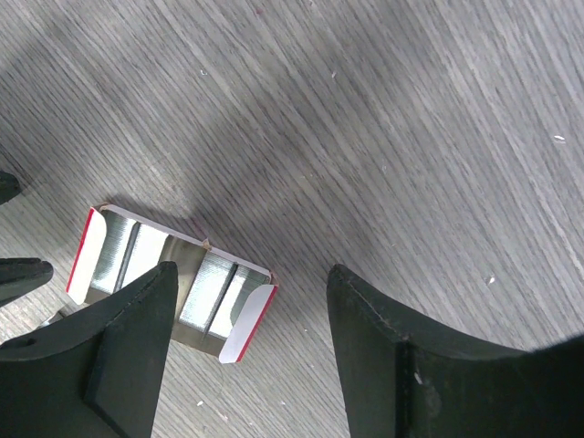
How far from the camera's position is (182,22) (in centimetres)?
12.2

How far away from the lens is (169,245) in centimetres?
14.3

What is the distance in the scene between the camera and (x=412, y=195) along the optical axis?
14.3 cm

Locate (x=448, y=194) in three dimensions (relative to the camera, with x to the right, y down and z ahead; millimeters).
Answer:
(54, -8, 143)

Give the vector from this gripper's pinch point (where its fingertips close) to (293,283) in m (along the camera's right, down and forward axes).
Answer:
(0.017, 0.005, 0.005)

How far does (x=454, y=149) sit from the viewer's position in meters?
0.138

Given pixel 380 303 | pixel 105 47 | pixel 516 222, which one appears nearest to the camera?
pixel 380 303

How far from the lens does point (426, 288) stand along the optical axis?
155 mm

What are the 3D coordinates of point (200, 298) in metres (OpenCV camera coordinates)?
(-0.036, 0.031, 0.151)

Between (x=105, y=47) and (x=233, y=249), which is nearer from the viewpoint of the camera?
(x=105, y=47)

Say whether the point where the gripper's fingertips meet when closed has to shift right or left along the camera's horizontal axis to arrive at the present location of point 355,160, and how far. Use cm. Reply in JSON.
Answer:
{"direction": "right", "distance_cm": 3.8}

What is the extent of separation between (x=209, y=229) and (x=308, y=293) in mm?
46

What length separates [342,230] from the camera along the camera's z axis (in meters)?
0.146

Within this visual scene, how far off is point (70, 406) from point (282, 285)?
0.317ft

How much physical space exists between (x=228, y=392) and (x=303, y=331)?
0.149 ft

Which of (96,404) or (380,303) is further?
(380,303)

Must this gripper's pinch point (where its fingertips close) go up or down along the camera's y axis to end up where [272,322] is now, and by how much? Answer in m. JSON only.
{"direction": "down", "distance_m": 0.022}

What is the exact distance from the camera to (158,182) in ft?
0.454

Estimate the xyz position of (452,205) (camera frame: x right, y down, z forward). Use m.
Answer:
(0.056, -0.005, 0.144)

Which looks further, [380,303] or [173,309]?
[173,309]

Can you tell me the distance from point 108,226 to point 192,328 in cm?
5.2

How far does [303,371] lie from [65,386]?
0.393 feet

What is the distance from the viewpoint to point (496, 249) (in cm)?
15.0

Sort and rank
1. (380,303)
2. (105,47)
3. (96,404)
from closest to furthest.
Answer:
(96,404) → (380,303) → (105,47)

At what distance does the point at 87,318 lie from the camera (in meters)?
0.087

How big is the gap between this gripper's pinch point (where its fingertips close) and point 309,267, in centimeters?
2.3

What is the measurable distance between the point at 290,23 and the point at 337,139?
1.55 inches
